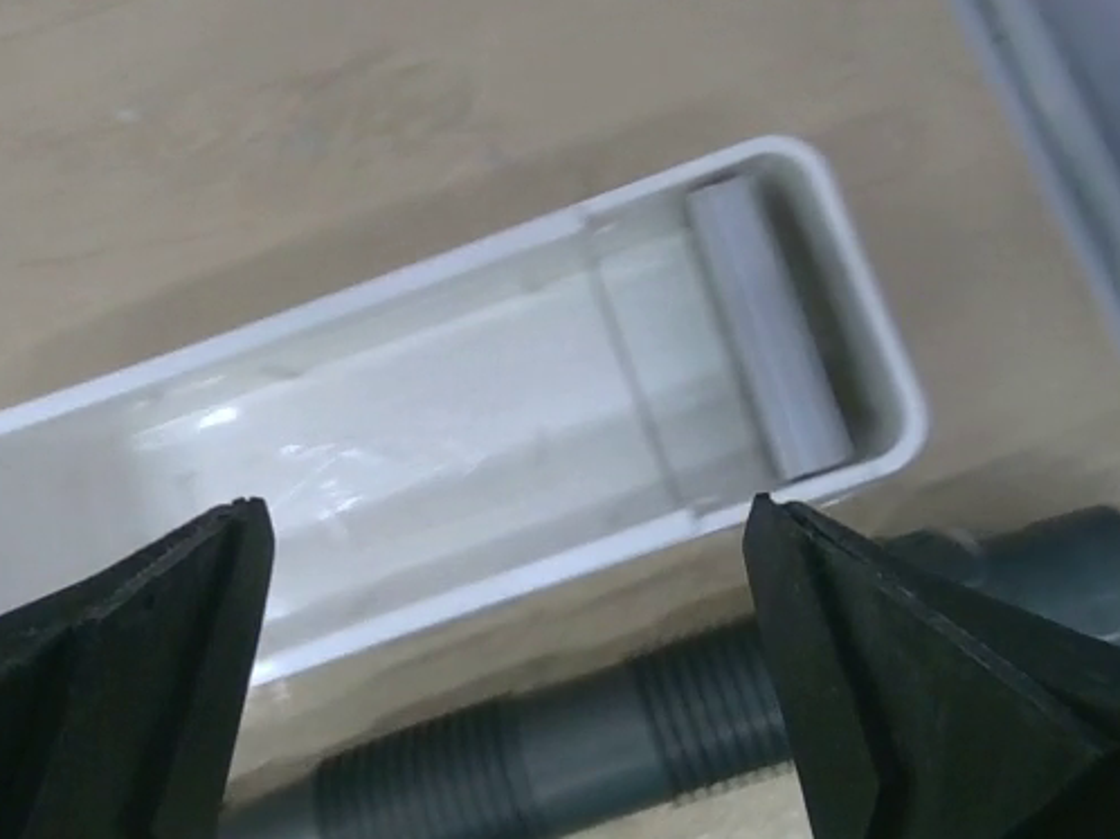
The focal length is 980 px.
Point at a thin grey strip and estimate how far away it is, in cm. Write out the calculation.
Location: (770, 325)
Edge pixels: (714, 183), (818, 470)
Apparent size = sqrt((818 - 714)^2 + (470 - 183)^2) = 305 px
Real size ≈ 8.5 cm
Depth = focal length * real size / apparent size = 980 * 8.5 / 305 = 27.3 cm
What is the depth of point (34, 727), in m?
0.078
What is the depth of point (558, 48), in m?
0.353
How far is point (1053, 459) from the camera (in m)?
0.316
